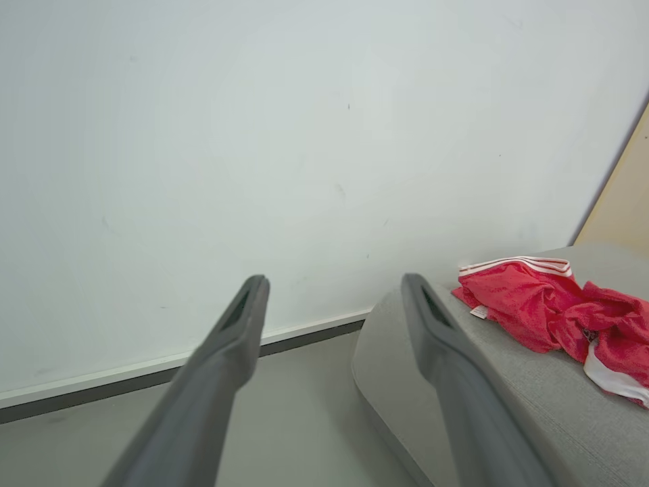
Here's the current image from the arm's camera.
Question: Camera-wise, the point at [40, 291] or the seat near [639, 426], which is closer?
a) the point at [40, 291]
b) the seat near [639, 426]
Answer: b)

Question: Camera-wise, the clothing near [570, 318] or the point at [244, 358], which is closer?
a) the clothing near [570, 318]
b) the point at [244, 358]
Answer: b)

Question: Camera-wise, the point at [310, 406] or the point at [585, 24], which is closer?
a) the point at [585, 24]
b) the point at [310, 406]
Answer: b)

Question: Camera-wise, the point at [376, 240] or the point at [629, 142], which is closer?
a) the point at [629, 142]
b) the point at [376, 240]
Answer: b)

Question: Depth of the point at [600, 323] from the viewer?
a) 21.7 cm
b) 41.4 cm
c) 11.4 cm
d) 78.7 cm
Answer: b)

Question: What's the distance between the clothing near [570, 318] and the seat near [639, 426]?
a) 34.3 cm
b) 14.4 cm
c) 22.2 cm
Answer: b)

